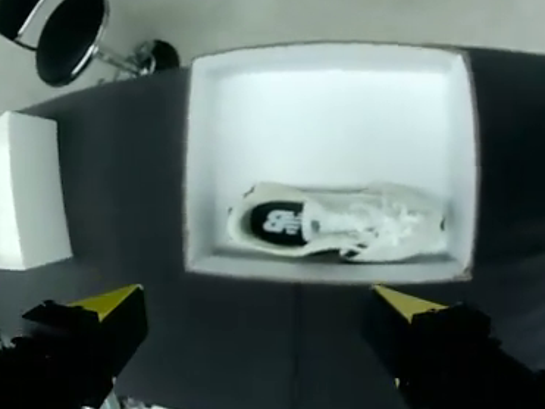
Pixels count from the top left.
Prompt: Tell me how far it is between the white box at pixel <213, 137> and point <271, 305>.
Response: ~282mm

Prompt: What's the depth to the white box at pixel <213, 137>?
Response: ~464mm

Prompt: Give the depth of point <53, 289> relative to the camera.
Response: ~589mm

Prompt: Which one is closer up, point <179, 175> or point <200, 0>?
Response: point <179, 175>

